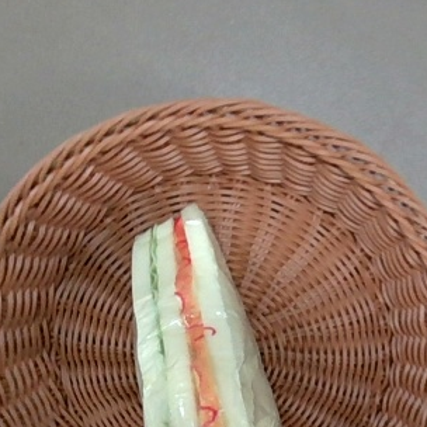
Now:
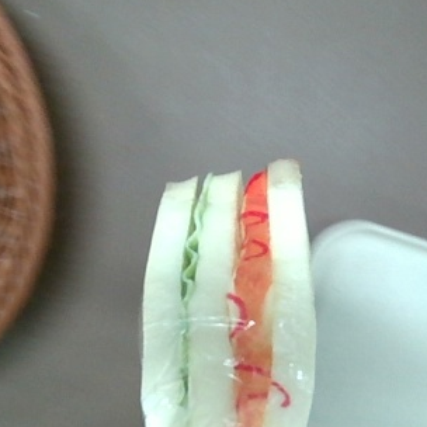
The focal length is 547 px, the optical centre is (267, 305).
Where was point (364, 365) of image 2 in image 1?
out of view
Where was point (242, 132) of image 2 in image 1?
out of view
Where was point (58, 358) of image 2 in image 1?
out of view
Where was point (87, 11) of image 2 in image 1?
out of view
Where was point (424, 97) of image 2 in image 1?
out of view
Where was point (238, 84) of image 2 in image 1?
out of view
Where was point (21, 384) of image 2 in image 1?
out of view
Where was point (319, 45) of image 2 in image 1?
out of view
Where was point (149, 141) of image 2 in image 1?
out of view
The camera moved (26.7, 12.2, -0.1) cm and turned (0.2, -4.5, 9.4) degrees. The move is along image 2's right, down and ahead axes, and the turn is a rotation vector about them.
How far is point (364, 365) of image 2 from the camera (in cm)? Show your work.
In image 1: out of view, so can't triangulate
Estimated depth: about 36.9 cm
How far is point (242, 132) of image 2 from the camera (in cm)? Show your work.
In image 1: out of view, so can't triangulate
Estimated depth: about 34.7 cm
